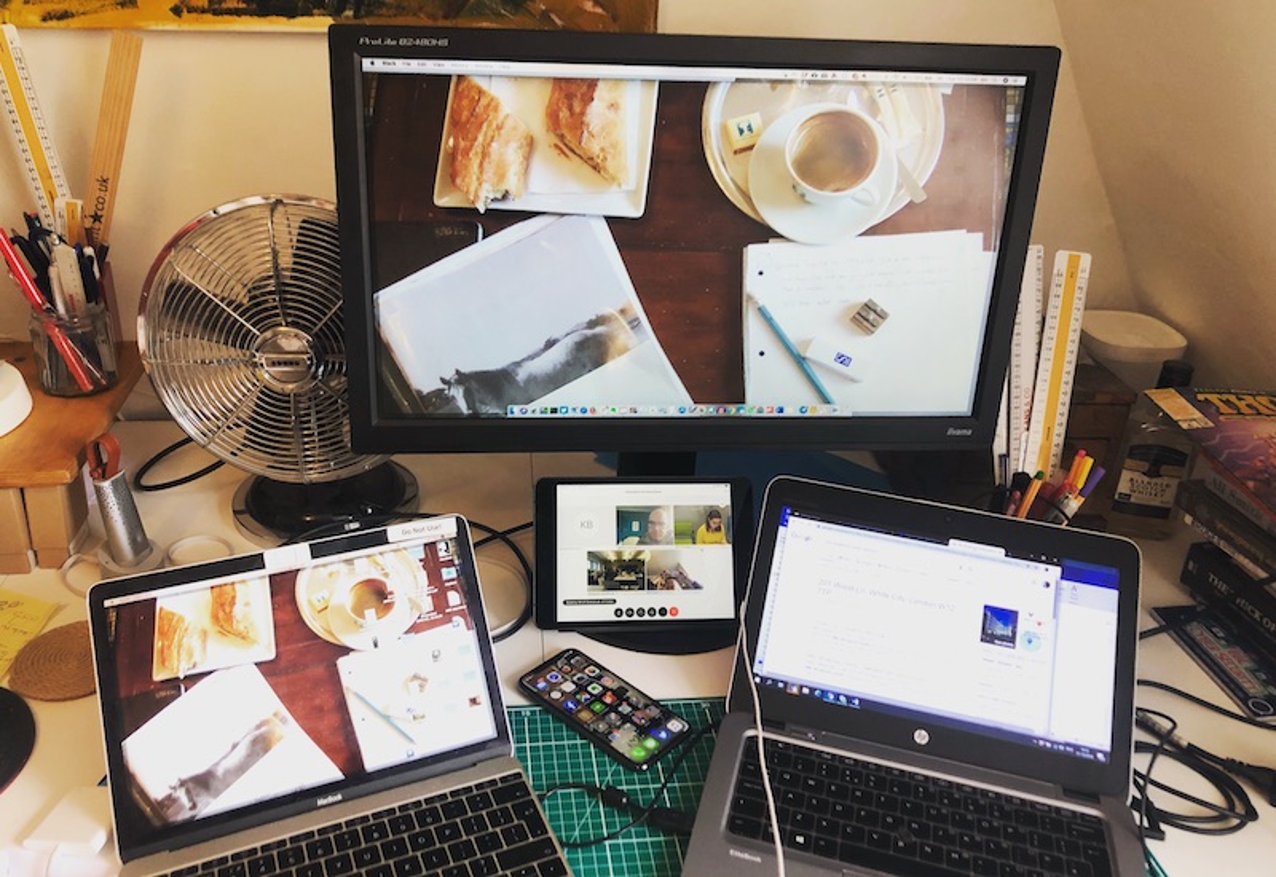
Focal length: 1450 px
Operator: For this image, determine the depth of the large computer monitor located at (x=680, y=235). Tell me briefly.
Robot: Roughly 1.17m from the viewpoint.
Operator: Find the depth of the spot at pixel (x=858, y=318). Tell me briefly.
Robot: The depth is 1.20m.
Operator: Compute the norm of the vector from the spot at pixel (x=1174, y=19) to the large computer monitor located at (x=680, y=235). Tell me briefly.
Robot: It comes to 0.51m.
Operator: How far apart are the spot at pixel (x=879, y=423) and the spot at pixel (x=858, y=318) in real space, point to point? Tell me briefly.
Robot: It comes to 0.10m.
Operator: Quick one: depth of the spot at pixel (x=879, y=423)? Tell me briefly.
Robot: Depth: 1.24m.
